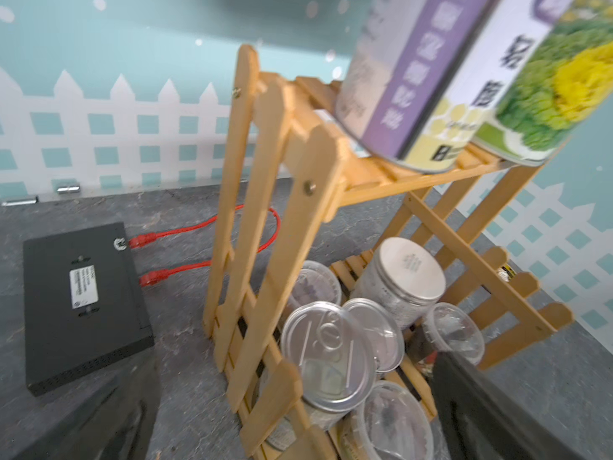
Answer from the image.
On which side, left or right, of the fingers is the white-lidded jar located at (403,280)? right
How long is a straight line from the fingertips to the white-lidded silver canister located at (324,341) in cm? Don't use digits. thirteen centimetres
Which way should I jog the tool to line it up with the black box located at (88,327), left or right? left
